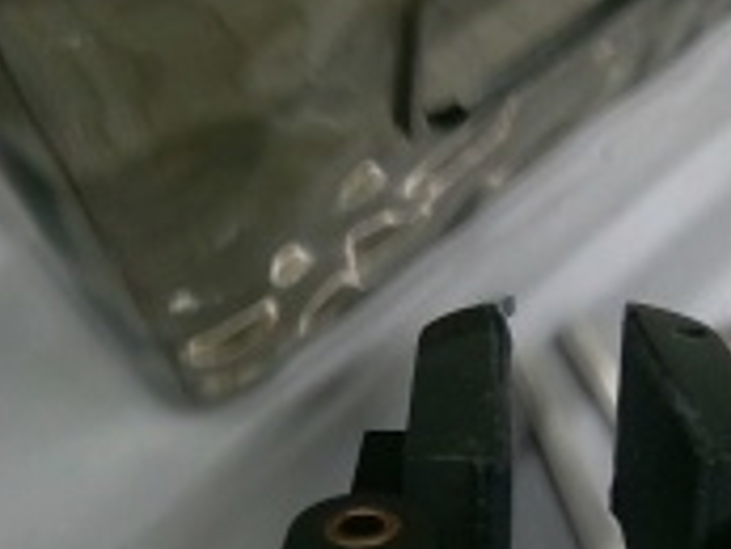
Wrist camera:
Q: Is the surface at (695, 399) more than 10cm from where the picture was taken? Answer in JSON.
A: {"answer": false}
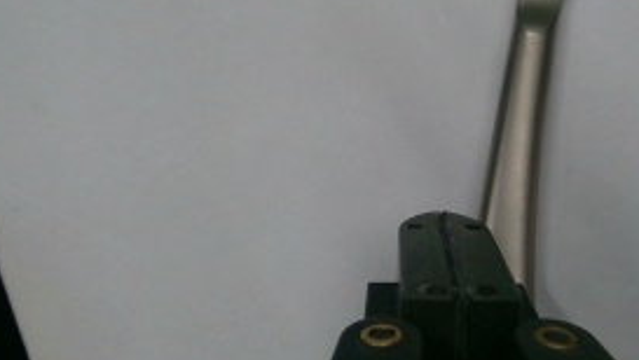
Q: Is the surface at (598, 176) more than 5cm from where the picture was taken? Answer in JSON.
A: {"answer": true}
